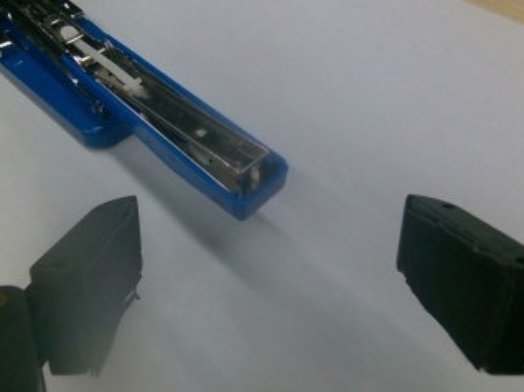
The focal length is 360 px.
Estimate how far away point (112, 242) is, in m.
0.076
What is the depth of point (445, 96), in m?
0.193
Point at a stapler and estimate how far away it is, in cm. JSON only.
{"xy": [135, 112], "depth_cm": 13.7}
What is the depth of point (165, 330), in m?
0.123
